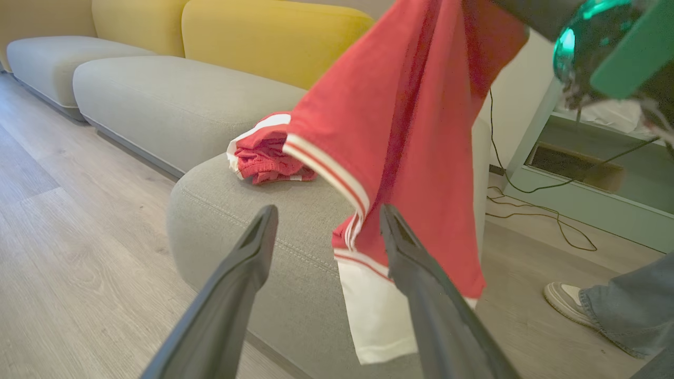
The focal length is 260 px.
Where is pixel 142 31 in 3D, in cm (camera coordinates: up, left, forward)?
(102.4, 131.0, 169.8)

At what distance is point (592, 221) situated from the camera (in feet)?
3.555

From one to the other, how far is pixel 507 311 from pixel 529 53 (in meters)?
1.068

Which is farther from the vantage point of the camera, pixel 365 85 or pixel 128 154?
pixel 128 154

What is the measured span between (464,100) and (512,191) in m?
1.323

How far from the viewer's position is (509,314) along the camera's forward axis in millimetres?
691

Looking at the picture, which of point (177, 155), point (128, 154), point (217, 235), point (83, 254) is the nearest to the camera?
point (217, 235)

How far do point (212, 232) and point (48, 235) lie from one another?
0.733m

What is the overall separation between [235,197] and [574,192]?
1.388 m

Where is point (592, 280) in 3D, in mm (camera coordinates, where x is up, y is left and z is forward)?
(-337, -871, 819)

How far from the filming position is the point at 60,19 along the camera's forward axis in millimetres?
1819

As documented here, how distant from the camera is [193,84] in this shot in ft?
3.131

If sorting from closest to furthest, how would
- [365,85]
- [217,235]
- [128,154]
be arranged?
[365,85]
[217,235]
[128,154]

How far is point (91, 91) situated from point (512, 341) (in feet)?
5.951

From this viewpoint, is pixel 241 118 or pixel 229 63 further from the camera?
pixel 229 63

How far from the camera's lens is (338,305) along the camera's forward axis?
33.3 centimetres

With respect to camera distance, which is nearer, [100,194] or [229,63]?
[100,194]

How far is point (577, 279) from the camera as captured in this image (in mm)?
821

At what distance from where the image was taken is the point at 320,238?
1.209 feet

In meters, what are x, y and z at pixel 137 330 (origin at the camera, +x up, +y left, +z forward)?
(-0.334, 0.438, 0.549)

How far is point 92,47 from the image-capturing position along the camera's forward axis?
1385 mm

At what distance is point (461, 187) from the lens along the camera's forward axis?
0.189 metres

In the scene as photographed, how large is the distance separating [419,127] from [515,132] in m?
1.375
